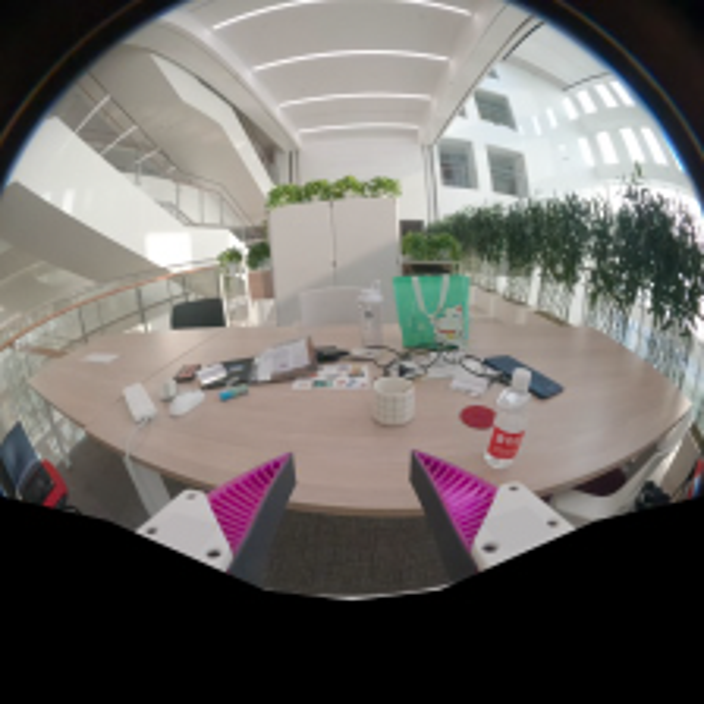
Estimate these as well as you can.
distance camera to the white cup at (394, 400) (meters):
0.521
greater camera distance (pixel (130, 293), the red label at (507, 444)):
pixel (130, 293)
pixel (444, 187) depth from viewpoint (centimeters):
550.1
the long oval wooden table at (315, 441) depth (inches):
20.0
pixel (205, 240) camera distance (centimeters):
444.4
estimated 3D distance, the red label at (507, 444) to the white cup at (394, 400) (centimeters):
23.1
